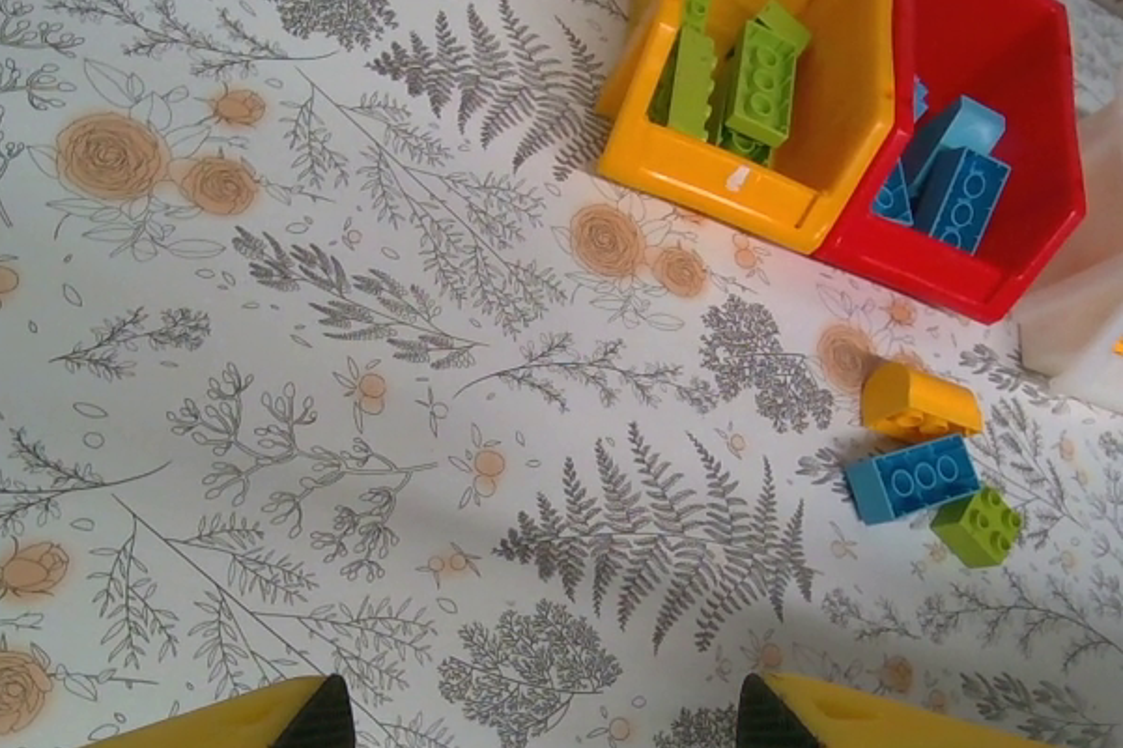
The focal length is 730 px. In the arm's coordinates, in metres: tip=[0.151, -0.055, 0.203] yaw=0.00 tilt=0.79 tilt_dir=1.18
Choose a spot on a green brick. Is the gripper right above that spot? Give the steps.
Green brick: pixel (976, 526)
Going straight down, the gripper lands at: (357, 669)
Error right in the picture ≈ 0.297 m
Error up in the picture ≈ 0.060 m
Picture right, in the arm's axes = (cos(yaw), sin(yaw)) = (cos(0.00), sin(0.00)) = (1.000, 0.000)
Picture up, in the arm's axes = (-sin(yaw), cos(yaw)) = (0.000, 1.000)
Move = error right * picture right + error up * picture up = 0.297 * (1.000, 0.000) + 0.060 * (0.000, 1.000) = (0.297, 0.060) m
Goal = tip + move = (0.151, -0.055) + (0.297, 0.060) = (0.448, 0.005) m
Length of the move = sqrt(0.297^2 + 0.060^2) = 0.303 m
Lined up (within 0.02 m)? 0.303 >= 0.02, so no
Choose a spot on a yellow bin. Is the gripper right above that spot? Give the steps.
Yellow bin: pixel (789, 202)
Going straight down, the gripper lands at: (357, 669)
Error right in the picture ≈ 0.189 m
Error up in the picture ≈ 0.210 m
Picture right, in the arm's axes = (cos(yaw), sin(yaw)) = (cos(0.00), sin(0.00)) = (1.000, 0.000)
Picture up, in the arm's axes = (-sin(yaw), cos(yaw)) = (0.000, 1.000)
Move = error right * picture right + error up * picture up = 0.189 * (1.000, 0.000) + 0.210 * (0.000, 1.000) = (0.189, 0.210) m
Goal = tip + move = (0.151, -0.055) + (0.189, 0.210) = (0.340, 0.155) m
Length of the move = sqrt(0.189^2 + 0.210^2) = 0.283 m
Lined up (within 0.02 m)? 0.283 >= 0.02, so no
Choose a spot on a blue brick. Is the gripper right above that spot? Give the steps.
Blue brick: pixel (912, 479)
Going straight down, the gripper lands at: (357, 669)
Error right in the picture ≈ 0.260 m
Error up in the picture ≈ 0.082 m
Picture right, in the arm's axes = (cos(yaw), sin(yaw)) = (cos(0.00), sin(0.00)) = (1.000, 0.000)
Picture up, in the arm's axes = (-sin(yaw), cos(yaw)) = (0.000, 1.000)
Move = error right * picture right + error up * picture up = 0.260 * (1.000, 0.000) + 0.082 * (0.000, 1.000) = (0.260, 0.082) m
Goal = tip + move = (0.151, -0.055) + (0.260, 0.082) = (0.411, 0.027) m
Length of the move = sqrt(0.260^2 + 0.082^2) = 0.273 m
Lined up (within 0.02 m)? 0.273 >= 0.02, so no
